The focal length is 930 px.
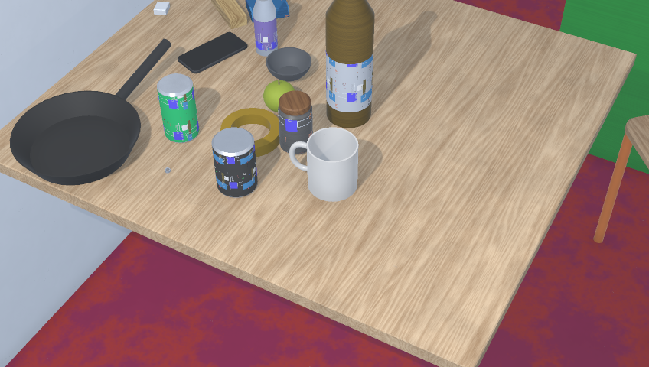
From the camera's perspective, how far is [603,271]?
105.74 inches

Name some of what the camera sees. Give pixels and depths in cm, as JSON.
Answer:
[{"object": "pan", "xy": [81, 131], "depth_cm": 179.0}, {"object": "block", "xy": [161, 8], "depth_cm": 206.1}]

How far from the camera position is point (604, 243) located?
276.2 centimetres

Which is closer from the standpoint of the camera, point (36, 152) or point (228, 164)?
point (228, 164)

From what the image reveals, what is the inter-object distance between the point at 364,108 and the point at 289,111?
177 millimetres

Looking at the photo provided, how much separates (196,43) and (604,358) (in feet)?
4.481

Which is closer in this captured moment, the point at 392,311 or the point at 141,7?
the point at 392,311

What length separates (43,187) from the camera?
1.713 m

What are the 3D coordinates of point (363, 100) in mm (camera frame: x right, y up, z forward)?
(73, 157, 1759)

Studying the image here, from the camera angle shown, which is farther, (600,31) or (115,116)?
(600,31)

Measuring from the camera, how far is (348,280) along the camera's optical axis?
1.532 meters

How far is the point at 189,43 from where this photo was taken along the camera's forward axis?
6.542 feet

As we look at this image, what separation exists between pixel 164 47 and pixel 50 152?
0.314 metres

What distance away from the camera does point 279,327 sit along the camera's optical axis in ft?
8.385

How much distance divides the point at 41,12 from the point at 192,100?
620 millimetres

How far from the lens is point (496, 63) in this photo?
1935mm

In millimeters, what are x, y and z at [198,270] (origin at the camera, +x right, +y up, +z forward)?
(-366, -252, 2702)

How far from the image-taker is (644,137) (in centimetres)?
241.0
